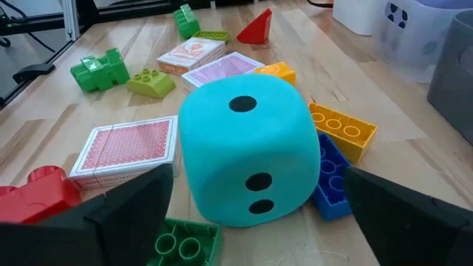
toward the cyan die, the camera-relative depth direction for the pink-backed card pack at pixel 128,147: closer
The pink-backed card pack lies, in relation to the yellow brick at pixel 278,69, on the left side of it in the image.
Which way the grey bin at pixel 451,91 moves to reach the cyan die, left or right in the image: left.
